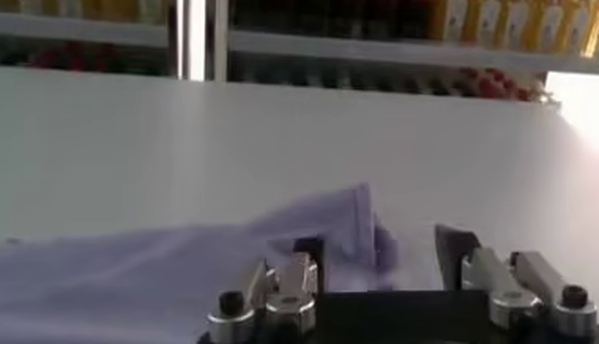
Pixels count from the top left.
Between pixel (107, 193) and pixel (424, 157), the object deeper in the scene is pixel (424, 157).
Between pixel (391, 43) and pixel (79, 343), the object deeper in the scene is pixel (391, 43).
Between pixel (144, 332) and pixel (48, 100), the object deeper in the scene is pixel (48, 100).
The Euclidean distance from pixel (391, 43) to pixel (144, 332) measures 92.2 centimeters.
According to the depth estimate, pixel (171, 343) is 22.7 centimeters from the camera.
